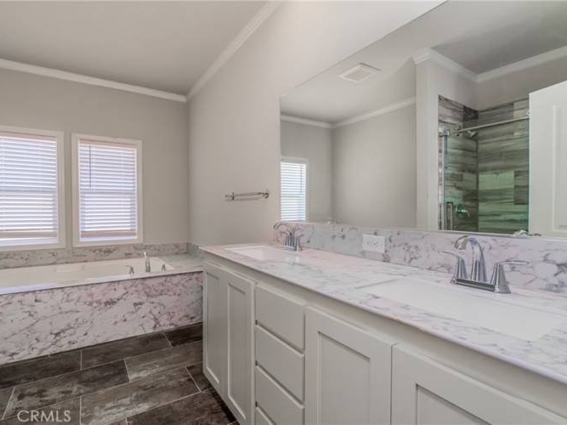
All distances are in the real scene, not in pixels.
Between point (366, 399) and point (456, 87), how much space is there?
1254mm

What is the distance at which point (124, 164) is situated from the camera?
3.83 m

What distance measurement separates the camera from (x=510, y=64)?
114 cm

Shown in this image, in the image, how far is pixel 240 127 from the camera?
2.86 metres

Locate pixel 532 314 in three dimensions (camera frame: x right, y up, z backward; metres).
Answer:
(0.70, -0.29, -0.87)

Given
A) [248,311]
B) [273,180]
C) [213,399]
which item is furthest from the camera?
[273,180]

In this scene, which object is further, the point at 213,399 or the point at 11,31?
the point at 11,31

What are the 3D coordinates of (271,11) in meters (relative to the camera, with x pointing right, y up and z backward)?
(-0.10, 1.59, -2.36)

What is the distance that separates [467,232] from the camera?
4.09ft

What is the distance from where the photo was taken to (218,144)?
3324 mm

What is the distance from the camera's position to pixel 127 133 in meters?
3.83

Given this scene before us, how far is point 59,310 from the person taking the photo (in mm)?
2446

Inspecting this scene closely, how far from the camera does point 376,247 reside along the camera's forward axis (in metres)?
1.59

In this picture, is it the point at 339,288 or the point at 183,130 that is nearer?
the point at 339,288

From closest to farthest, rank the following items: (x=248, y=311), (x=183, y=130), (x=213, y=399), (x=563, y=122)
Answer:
(x=563, y=122) → (x=248, y=311) → (x=213, y=399) → (x=183, y=130)

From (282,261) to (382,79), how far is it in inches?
43.5

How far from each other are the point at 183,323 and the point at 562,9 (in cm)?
330

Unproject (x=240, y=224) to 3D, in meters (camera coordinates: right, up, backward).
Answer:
(-0.41, -0.12, -2.87)

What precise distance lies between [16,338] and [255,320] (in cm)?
219

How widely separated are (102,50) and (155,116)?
1.10m

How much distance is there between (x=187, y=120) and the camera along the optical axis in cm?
422

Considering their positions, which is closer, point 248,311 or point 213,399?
point 248,311

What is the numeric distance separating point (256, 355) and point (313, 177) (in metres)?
1.19
